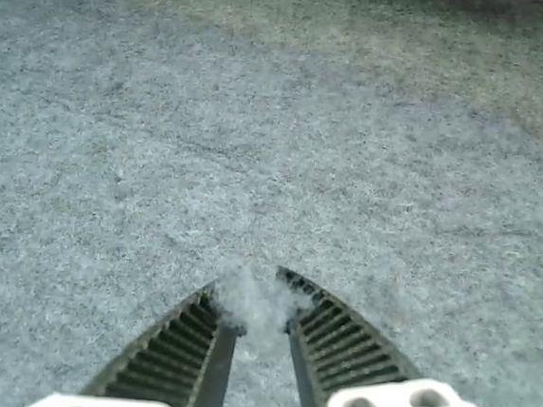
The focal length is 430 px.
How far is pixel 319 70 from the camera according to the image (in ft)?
0.95

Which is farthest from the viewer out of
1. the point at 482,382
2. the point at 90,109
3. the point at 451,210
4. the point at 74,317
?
the point at 90,109

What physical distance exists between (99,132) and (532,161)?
0.26m

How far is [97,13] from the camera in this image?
329mm

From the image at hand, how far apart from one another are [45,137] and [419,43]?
254 millimetres

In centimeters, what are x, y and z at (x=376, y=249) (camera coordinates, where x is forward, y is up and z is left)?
(21.8, -2.4, -5.3)

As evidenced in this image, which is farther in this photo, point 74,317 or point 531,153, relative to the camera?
point 531,153

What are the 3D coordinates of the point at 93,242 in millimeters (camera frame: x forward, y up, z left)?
(226, -20, 93)

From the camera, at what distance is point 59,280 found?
21.5 centimetres

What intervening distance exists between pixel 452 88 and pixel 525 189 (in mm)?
82

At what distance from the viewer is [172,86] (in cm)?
28.6

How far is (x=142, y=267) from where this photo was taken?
0.22 metres

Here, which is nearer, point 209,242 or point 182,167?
point 209,242

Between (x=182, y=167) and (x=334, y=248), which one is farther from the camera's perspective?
(x=182, y=167)

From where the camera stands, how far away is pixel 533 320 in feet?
0.65

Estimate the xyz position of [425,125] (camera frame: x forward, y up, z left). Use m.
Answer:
(0.262, 0.047, -0.093)

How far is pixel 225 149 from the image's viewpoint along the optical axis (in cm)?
25.6

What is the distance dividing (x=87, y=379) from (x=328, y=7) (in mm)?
291

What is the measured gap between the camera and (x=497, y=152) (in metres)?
0.25

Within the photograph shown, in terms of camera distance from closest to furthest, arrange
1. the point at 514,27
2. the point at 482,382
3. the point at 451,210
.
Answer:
the point at 482,382 < the point at 451,210 < the point at 514,27

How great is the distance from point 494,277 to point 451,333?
0.04 m

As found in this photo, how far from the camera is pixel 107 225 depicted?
23.1cm

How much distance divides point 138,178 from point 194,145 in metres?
0.04
